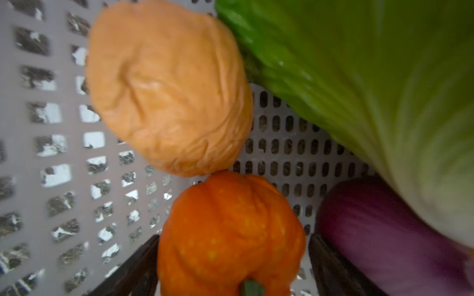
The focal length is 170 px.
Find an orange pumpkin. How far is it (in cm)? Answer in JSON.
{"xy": [232, 234], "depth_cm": 6.7}
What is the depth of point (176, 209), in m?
0.08
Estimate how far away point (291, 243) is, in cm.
7.8
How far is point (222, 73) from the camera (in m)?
0.06
